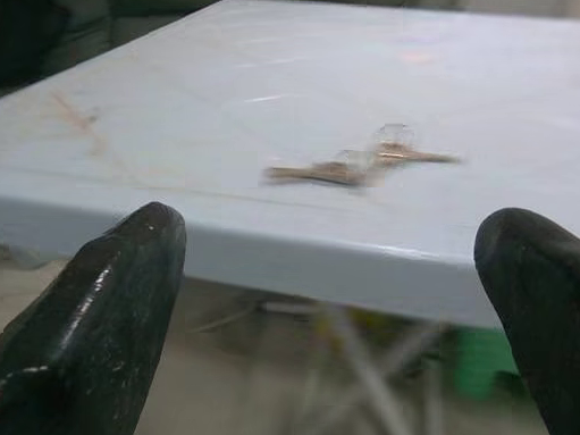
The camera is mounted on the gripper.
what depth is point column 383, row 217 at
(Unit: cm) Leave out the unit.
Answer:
25.8
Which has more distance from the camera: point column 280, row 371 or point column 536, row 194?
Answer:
point column 280, row 371
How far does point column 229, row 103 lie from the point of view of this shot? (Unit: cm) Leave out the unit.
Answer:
41.3
